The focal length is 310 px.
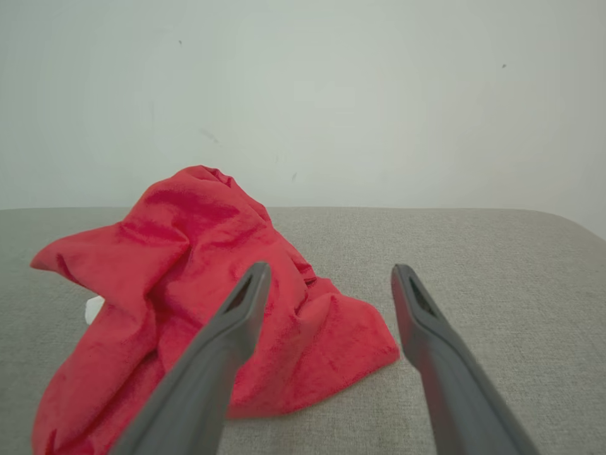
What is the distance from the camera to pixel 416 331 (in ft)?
0.258

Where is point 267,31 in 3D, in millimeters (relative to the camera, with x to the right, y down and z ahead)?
(-59, -323, 515)

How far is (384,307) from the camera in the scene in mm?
246

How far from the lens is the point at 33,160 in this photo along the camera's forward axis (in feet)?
2.221

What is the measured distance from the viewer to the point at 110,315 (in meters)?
0.175

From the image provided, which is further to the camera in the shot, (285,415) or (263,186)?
(263,186)

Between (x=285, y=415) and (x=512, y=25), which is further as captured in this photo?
(x=512, y=25)

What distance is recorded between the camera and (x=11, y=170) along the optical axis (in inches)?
27.32

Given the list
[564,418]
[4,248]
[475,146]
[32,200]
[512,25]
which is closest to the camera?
[564,418]

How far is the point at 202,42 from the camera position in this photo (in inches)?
21.08

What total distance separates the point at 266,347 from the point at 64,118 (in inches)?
27.44

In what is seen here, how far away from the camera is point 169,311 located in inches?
7.59

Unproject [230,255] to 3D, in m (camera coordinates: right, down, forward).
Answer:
(-0.051, 0.020, 0.225)

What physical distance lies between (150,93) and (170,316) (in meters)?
0.532

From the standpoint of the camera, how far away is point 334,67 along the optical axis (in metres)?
0.528

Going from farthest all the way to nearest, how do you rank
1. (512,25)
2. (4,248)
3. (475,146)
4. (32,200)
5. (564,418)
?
(32,200), (475,146), (512,25), (4,248), (564,418)

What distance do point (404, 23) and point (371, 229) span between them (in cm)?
36.0

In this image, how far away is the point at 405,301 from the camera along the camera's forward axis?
0.281 feet

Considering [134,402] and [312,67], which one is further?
[312,67]

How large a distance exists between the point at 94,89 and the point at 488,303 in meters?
0.714

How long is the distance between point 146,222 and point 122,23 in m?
0.500

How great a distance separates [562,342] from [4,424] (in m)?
0.367

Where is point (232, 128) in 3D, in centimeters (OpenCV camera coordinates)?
(-13.2, -18.5, 59.8)
